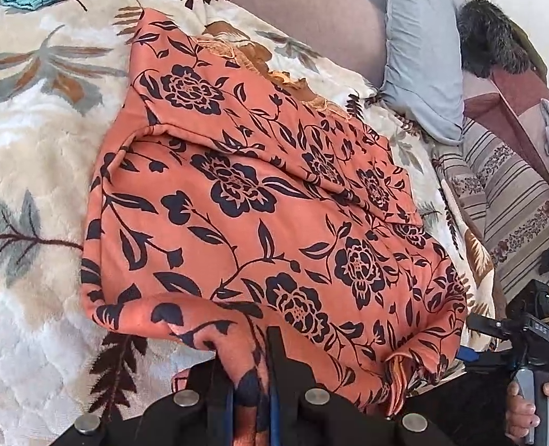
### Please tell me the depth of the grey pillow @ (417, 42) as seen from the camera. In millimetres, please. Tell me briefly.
The grey pillow @ (417, 42) sits 664 millimetres from the camera.

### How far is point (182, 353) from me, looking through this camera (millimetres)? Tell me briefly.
The depth of point (182, 353) is 179 millimetres.

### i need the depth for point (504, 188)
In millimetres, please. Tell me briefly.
The z-distance from the camera to point (504, 188) is 804 millimetres.

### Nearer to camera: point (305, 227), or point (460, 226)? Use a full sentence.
In the depth comparison of point (305, 227) and point (460, 226), the closer one is point (305, 227).

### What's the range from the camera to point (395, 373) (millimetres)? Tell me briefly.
The image puts point (395, 373) at a depth of 280 millimetres.

